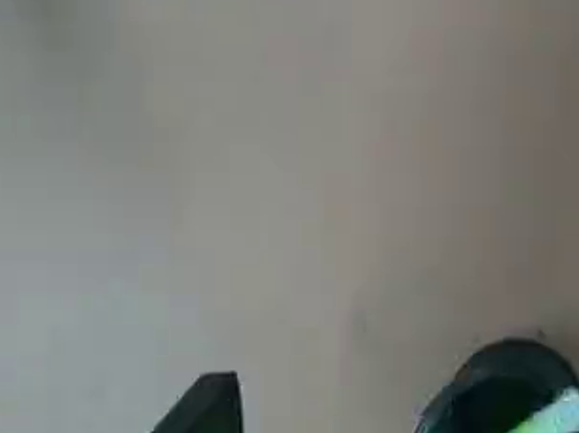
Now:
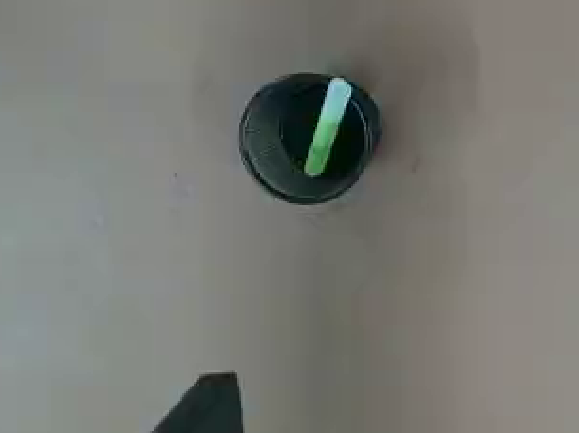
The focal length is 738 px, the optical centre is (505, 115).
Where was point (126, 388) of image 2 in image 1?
out of view
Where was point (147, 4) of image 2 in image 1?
[320, 206]
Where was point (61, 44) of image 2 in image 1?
[207, 236]
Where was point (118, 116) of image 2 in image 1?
[252, 343]
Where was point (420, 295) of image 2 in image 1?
out of view
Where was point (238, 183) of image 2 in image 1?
out of view
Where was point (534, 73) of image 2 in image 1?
out of view
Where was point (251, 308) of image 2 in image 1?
out of view
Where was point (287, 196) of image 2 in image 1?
out of view
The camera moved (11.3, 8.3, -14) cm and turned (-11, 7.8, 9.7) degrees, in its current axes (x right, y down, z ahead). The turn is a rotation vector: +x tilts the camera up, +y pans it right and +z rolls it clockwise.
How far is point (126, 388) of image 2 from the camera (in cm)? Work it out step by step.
Match in image 1: out of view, so can't triangulate
Depth ≈ 60.0 cm
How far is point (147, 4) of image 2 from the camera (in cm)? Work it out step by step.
Match in image 1: (320, 206)
Lens distortion: small
Corrected for the turn = (320, 206) rotated by (11, -7.8, -9.7) degrees = (218, 105)
Parallax in y = 105 − 4 = 101 px
Pixels from centre = 105 − 115 = -10 px
Depth = (focal length × move down − pixels from centre × move ahead) ÷ parallax = (738 × 8.3 − (-10) × (-14)) ÷ 101 = (6125.4 − 140) ÷ 101 = 5985.4 ÷ 101 = 59.3 cm
